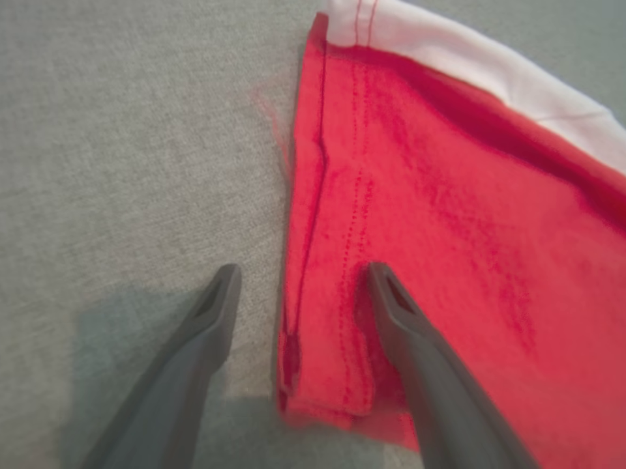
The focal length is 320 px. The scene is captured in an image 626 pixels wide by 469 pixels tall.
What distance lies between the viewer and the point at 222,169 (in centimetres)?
10.7

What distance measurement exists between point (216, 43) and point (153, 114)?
41 mm

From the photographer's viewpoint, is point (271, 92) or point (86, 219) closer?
point (86, 219)

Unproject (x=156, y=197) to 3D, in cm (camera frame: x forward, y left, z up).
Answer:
(9.7, 4.8, 1.1)

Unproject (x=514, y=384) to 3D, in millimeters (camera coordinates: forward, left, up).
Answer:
(106, -70, -52)

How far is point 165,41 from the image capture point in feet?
0.373

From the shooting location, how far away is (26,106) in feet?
0.297

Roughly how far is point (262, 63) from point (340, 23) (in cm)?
3.2

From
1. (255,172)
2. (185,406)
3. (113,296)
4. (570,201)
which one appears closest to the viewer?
(185,406)

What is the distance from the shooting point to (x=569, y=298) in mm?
125

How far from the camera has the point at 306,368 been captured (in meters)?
0.090

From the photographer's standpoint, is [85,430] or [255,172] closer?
[85,430]

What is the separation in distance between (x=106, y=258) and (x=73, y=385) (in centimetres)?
3.3

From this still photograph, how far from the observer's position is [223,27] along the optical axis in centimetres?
12.5

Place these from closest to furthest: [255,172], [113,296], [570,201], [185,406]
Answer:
[185,406] → [113,296] → [255,172] → [570,201]

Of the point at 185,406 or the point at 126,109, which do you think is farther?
the point at 126,109

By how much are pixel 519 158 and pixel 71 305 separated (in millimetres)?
171

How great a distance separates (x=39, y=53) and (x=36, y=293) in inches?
2.96

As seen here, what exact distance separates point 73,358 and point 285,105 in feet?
0.349

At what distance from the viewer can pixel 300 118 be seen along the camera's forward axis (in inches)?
4.73

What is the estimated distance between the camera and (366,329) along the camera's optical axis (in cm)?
10.2

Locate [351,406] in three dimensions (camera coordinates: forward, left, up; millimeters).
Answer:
(89, -11, -50)

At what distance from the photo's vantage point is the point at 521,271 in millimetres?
122
